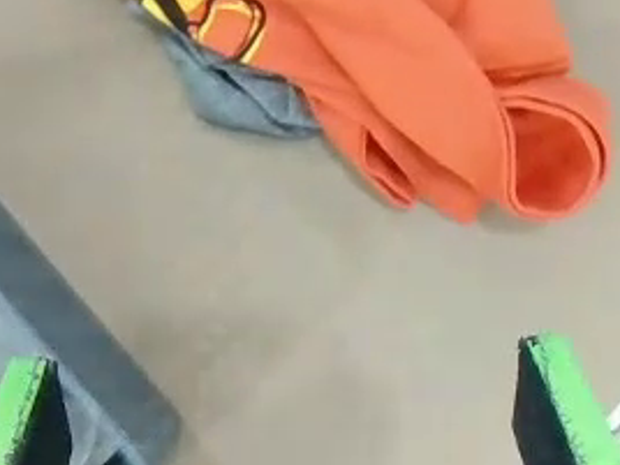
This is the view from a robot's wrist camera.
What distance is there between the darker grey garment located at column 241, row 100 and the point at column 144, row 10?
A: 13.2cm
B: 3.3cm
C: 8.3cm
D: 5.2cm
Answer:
C
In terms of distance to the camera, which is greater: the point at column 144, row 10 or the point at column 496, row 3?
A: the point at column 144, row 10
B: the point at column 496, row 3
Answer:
A
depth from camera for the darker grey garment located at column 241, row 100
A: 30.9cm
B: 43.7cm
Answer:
B
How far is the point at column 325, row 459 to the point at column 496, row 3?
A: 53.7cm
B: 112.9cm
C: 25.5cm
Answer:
C
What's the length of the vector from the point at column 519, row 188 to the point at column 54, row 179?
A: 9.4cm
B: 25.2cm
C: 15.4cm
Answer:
B
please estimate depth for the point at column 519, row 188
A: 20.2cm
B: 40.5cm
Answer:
B
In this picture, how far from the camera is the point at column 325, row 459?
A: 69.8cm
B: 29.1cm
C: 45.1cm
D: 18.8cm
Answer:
C
